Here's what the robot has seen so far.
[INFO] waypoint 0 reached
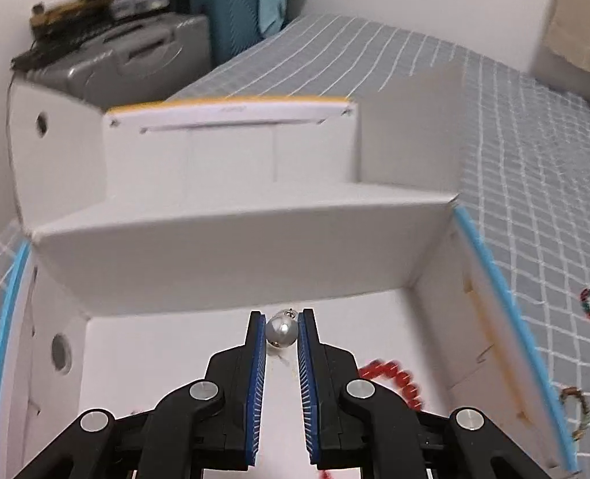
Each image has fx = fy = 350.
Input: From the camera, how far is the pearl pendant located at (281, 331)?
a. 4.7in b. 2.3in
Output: a.
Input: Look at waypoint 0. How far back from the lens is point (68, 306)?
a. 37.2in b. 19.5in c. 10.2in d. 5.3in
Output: c.
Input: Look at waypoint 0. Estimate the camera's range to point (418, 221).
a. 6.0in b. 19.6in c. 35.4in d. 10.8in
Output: d.
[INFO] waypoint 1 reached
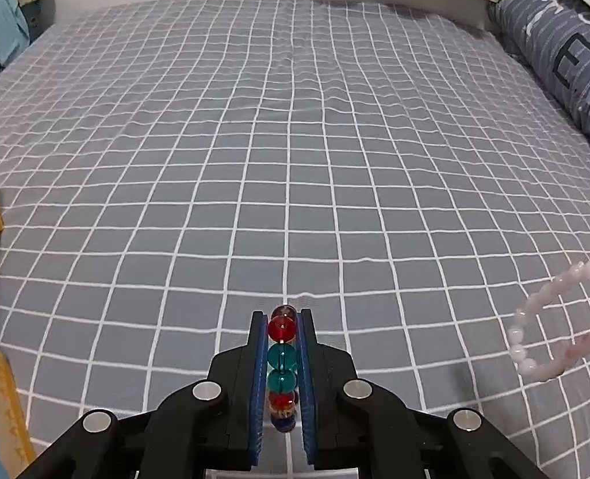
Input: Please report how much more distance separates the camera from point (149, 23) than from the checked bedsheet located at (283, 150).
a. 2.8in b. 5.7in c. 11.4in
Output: c.
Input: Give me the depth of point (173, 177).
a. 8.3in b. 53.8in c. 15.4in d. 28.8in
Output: c.
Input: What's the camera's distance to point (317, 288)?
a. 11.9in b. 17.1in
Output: a.
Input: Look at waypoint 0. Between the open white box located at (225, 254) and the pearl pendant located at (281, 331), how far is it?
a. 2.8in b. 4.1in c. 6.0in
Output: c.
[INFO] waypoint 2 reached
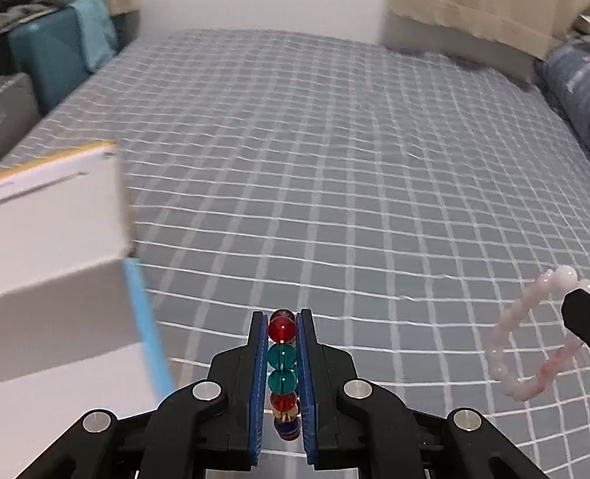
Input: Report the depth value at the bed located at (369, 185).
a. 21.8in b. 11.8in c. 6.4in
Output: a.
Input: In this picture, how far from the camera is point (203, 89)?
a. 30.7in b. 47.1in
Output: a.
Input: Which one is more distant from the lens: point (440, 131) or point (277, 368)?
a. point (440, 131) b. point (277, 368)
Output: a.
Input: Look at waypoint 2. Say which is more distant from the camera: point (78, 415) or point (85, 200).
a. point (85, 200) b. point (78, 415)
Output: a.
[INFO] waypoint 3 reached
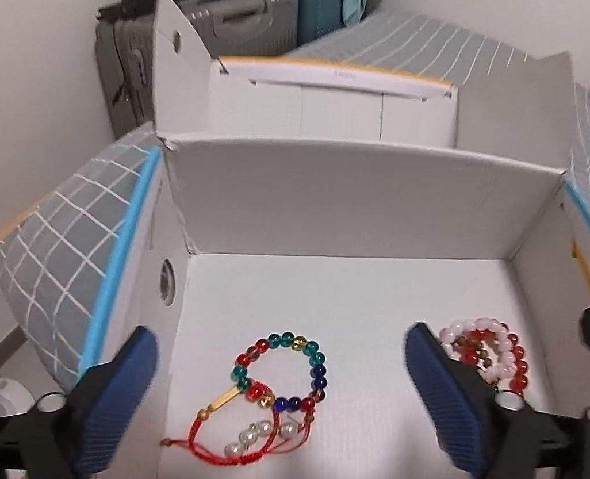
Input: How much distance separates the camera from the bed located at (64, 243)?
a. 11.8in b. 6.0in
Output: a.
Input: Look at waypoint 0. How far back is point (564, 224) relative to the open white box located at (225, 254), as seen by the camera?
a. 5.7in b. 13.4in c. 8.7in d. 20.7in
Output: c.
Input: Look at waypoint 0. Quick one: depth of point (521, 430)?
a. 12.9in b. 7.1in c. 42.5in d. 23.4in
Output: b.
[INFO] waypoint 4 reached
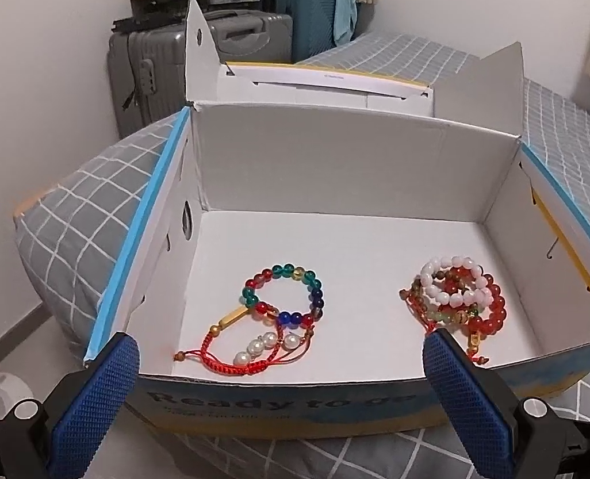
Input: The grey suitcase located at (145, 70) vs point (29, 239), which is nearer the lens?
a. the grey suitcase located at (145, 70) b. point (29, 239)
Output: b.
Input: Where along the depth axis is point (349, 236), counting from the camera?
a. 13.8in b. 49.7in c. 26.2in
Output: a.
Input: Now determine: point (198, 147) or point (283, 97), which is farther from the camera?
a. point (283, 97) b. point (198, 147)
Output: a.
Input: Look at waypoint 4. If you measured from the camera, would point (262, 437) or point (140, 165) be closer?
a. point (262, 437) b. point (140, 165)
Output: a.
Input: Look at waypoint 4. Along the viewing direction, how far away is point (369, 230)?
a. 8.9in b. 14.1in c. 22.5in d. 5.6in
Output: b.
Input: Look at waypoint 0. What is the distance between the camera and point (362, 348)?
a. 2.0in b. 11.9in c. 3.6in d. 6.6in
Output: b.
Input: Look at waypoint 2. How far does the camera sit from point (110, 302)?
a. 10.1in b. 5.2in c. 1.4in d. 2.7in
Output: a.
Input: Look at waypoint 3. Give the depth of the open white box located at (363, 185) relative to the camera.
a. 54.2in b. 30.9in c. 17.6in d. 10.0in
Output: d.
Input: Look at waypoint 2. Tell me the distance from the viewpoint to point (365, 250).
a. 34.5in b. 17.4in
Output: b.
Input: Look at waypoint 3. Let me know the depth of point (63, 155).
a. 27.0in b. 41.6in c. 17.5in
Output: a.
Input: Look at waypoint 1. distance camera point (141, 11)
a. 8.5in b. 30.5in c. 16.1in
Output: b.
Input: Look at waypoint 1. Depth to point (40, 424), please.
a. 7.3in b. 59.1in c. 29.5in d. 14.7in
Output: a.
